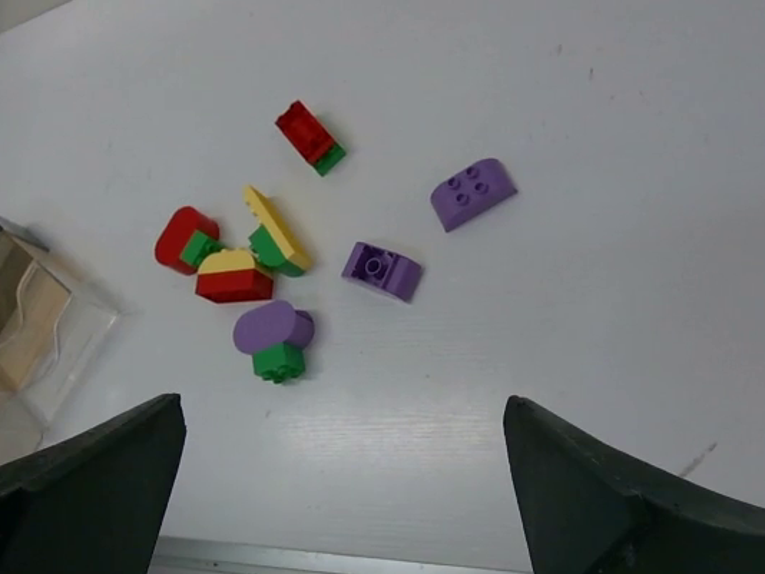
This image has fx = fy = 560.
Question: Is the small purple brick at x=483, y=185 to the right of the green brick at x=275, y=364 or to the left of it, in the image?
Answer: Right.

Question: To place the small purple brick at x=483, y=185 at the rounded purple brick at x=272, y=324, which direction across the image would it travel, left or right?
Answer: Left.

Question: Assess: does a 65 centimetres forward motion of the gripper leave the fingertips short of the small purple brick at x=483, y=185?
Answer: No.

